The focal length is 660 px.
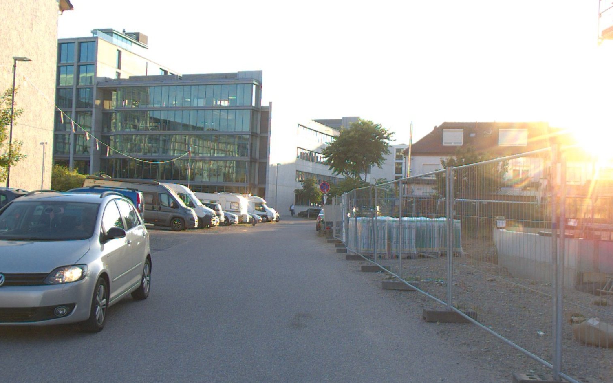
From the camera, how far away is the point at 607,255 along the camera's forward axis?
16.4 meters

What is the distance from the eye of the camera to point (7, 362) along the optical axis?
245 inches

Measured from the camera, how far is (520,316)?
365 inches

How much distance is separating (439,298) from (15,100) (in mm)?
22136

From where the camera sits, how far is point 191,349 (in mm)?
6930

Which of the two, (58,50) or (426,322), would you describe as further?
(58,50)

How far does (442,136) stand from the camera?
5626cm

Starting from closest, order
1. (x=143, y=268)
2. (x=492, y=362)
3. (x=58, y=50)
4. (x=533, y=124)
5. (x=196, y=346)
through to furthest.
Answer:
(x=492, y=362) → (x=196, y=346) → (x=143, y=268) → (x=58, y=50) → (x=533, y=124)

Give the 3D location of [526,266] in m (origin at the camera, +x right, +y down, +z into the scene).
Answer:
(6.66, 2.16, 19.99)

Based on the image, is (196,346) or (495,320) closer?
(196,346)

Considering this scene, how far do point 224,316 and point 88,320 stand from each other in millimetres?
1877

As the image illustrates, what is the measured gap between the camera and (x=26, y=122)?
27.8m

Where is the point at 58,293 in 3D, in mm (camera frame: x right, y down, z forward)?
(-2727, 1074, 7181)

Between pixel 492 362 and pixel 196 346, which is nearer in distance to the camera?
pixel 492 362

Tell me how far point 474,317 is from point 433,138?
4997cm

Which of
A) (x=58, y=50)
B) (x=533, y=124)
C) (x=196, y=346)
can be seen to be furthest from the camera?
(x=533, y=124)

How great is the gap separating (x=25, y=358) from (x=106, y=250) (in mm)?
1864

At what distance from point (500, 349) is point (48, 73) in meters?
26.8

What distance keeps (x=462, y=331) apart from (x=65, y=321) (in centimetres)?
470

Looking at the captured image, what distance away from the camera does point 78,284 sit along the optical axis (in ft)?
24.0

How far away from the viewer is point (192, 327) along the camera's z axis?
8.01 m

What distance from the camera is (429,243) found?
20953 millimetres

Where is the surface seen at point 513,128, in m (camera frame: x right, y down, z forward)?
(16.94, -4.92, 54.14)
